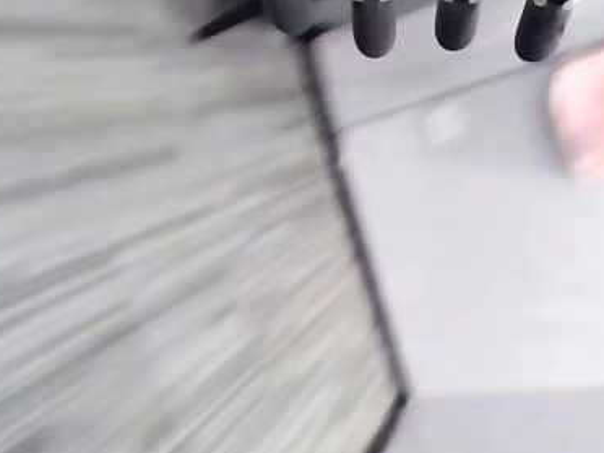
**Give the depth of the spot at pixel <492, 367> relative to the camera. [inches]**
49.7 inches

**What depth would a depth sensor at the camera report for the spot at pixel <528, 281> (inches)?**
45.5 inches

**Not the pixel distance, the real one: how far is the spot at pixel <185, 403> from the spot at pixel <492, 367> (inches)?**
31.5 inches

**Can you see whether the spot at pixel <570, 439> or the spot at pixel <489, 424> is farther from the camera?**
the spot at pixel <489, 424>

**Depth-wise, the spot at pixel <185, 403> or the spot at pixel <596, 396>: which comes first?**
the spot at pixel <185, 403>

